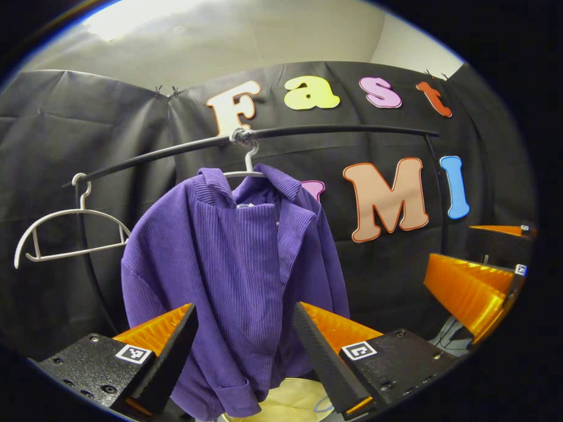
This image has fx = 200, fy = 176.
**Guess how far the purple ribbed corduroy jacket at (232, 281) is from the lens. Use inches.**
about 7.7 in

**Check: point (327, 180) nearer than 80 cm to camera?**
yes

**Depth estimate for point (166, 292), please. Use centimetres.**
about 17.1 cm

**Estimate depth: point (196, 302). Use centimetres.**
about 17.5 cm

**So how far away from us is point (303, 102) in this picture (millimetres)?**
about 690 mm

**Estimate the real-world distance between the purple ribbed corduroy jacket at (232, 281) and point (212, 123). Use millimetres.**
about 852 mm

